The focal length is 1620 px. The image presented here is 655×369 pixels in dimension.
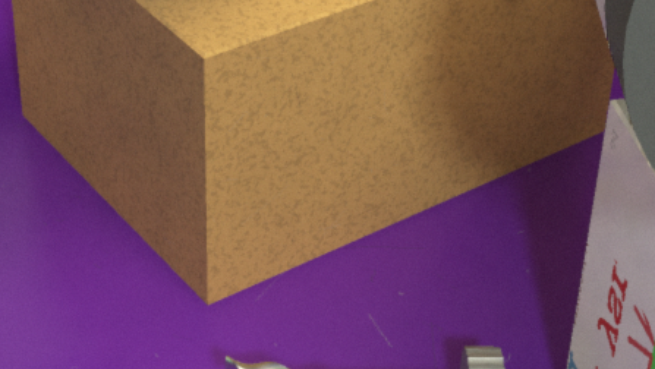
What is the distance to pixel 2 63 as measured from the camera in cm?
52.1

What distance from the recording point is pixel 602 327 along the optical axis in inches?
14.49

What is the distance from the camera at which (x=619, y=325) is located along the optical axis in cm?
35.8

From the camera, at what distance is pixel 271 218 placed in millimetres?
429

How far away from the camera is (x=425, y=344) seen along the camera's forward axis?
0.42m

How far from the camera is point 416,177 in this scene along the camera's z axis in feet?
1.50

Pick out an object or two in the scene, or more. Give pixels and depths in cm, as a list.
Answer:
- box (312, 37): 40.2 cm

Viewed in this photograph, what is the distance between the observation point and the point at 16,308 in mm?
429
